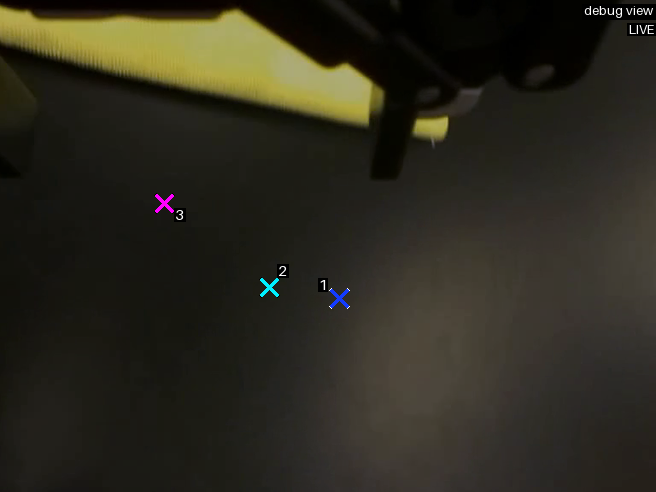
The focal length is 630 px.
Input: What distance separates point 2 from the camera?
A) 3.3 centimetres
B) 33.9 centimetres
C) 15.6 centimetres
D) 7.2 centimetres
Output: B
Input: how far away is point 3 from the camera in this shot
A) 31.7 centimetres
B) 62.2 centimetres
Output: A
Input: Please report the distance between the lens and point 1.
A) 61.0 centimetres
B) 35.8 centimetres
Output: B
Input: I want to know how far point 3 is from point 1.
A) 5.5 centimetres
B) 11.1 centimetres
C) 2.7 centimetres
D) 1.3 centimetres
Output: B
